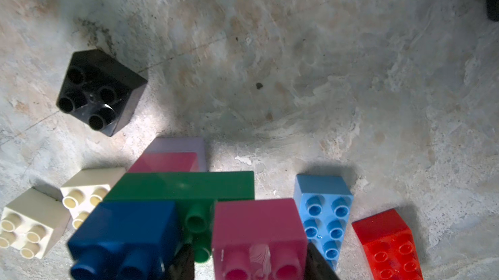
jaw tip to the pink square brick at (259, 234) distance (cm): 2.8
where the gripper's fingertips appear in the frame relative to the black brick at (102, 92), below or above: below
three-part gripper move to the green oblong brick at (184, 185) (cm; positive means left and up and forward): +2.7, +2.2, +1.5
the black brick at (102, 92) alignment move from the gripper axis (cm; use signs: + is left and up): +7.0, +5.2
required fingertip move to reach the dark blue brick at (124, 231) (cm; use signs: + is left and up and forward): +4.1, +2.3, -0.8
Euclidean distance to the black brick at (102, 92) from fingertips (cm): 9.8
